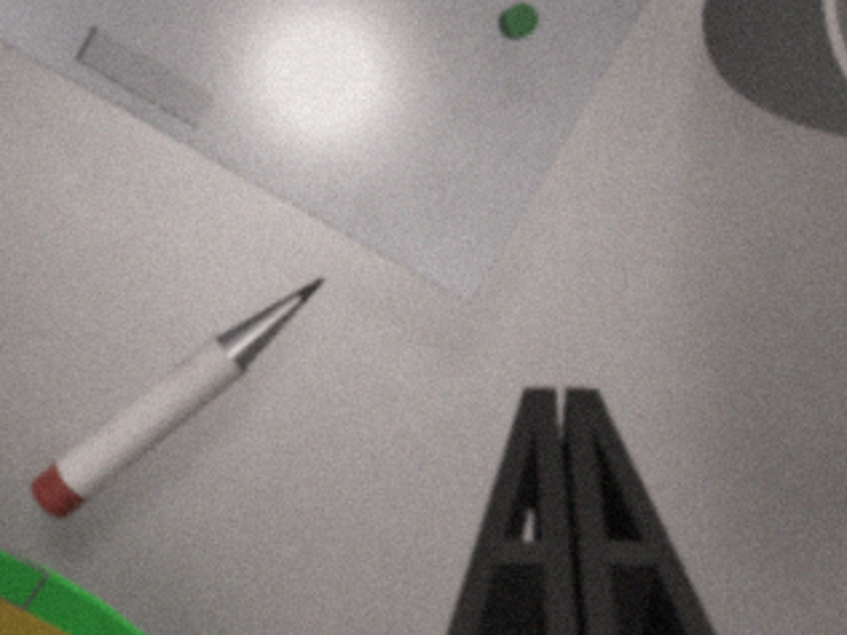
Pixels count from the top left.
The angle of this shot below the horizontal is 78 degrees.
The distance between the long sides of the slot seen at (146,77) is 0.01 meters.
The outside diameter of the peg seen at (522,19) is 0.01 meters.
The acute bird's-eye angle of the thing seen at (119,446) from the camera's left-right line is 39 degrees.
